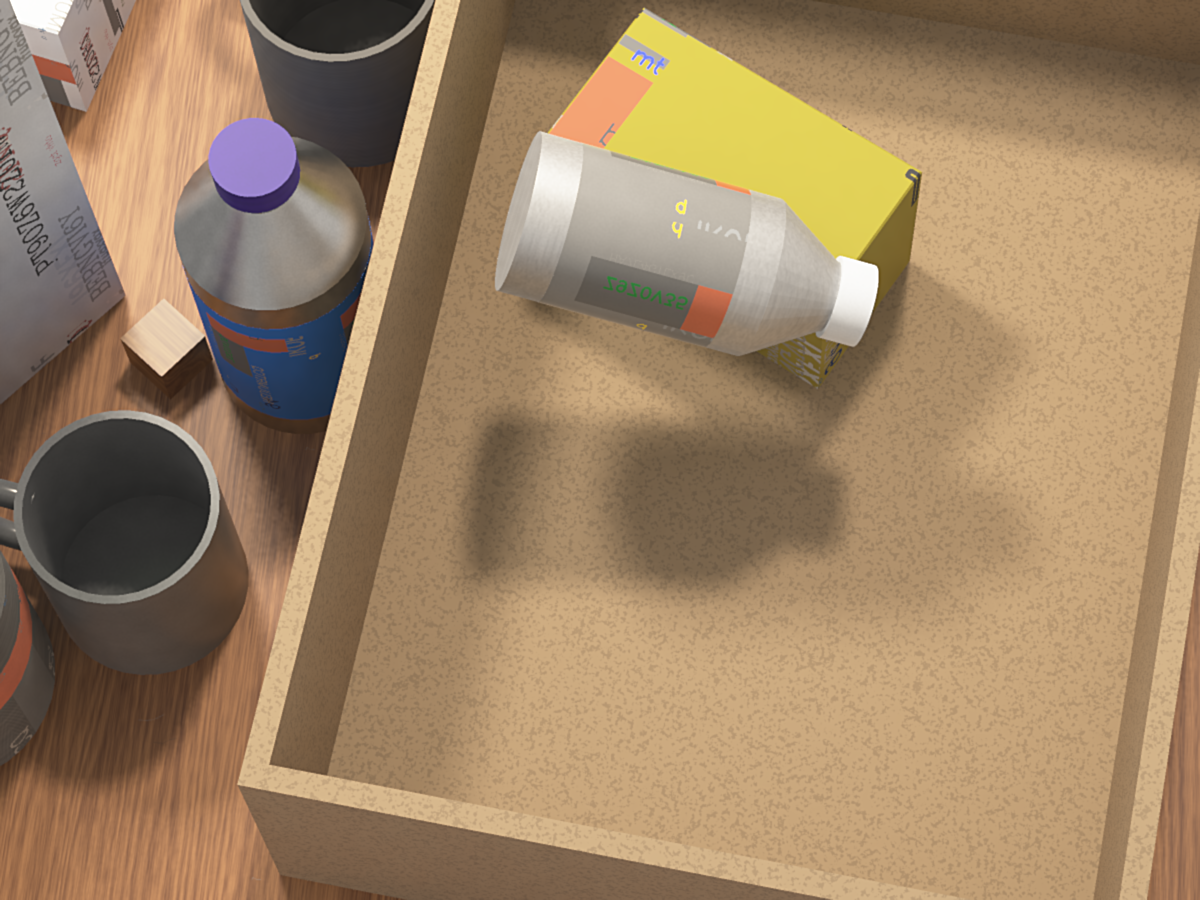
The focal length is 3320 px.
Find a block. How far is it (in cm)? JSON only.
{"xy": [167, 348], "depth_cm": 126.5}
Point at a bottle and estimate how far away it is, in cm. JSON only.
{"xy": [275, 269], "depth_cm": 115.7}
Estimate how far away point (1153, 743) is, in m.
1.097
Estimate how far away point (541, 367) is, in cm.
128.0
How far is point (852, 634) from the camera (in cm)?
123.6
